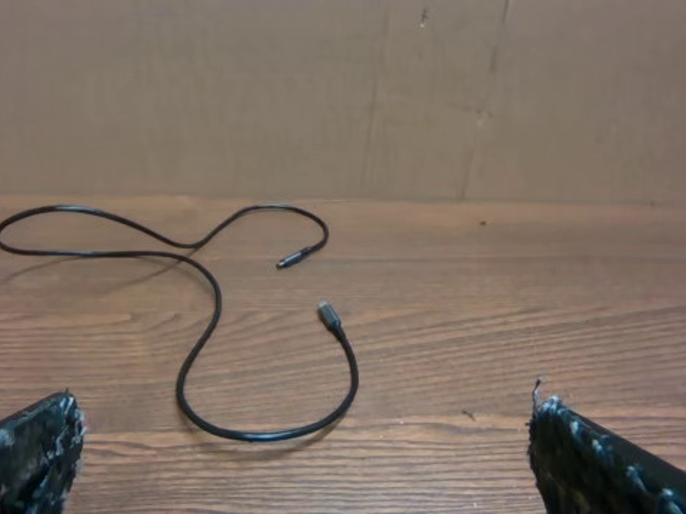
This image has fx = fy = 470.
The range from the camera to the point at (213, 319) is 383 millimetres.
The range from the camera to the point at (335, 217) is 581 millimetres.
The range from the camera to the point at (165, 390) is 313 millimetres.
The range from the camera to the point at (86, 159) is 554 millimetres.
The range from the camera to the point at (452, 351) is 382 millimetres.
